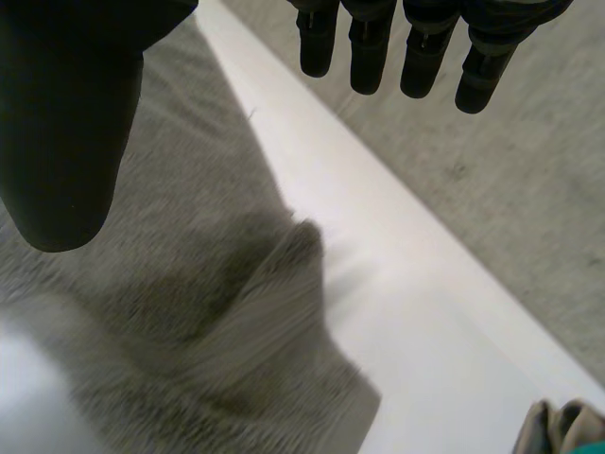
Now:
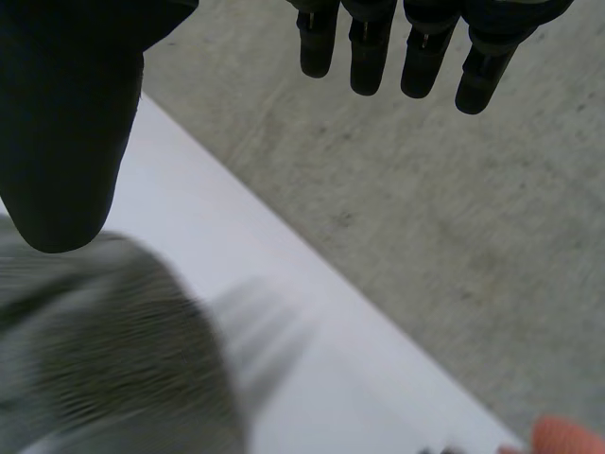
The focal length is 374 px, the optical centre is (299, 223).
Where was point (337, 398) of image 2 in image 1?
[452, 334]
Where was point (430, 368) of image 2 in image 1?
[541, 334]
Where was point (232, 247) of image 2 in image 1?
[346, 184]
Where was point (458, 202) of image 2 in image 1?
[599, 156]
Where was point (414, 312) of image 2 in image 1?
[527, 275]
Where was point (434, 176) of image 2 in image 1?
[571, 126]
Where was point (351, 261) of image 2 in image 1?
[460, 216]
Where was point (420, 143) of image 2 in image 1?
[558, 88]
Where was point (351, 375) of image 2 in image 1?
[463, 318]
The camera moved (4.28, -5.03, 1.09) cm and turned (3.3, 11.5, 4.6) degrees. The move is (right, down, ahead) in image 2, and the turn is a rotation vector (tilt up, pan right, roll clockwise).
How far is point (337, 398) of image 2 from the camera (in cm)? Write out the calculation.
Match in image 1: (452, 334)
Lens distortion: small
Without the rotation = (452, 334) rotated by (-3.3, -11.5, -4.6) degrees = (381, 341)
Disparity in y = 341 − 398 = -57 px
Pixels from centre = 341 − 223 = 118 px
Depth = (focal length × move down − pixels from centre × move ahead) / disparity = (374 × (-5.03) − 118 × 1.09) / (-57) = (-1881.22 − 128.62) / (-57) = -2009.84 / (-57) = 35.3 cm
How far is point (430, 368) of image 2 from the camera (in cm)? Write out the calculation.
Match in image 1: (541, 334)
Lens distortion: small
Without the rotation = (541, 334) rotated by (-3.3, -11.5, -4.6) degrees = (456, 330)
Disparity in y = 330 − 368 = -38 px
Pixels from centre = 330 − 223 = 107 px
Depth = (focal length × move down − pixels from centre × move ahead) / disparity = (374 × (-5.03) − 107 × 1.09) / (-38) = (-1881.22 − 116.63) / (-38) = -1997.85 / (-38) = 52.6 cm
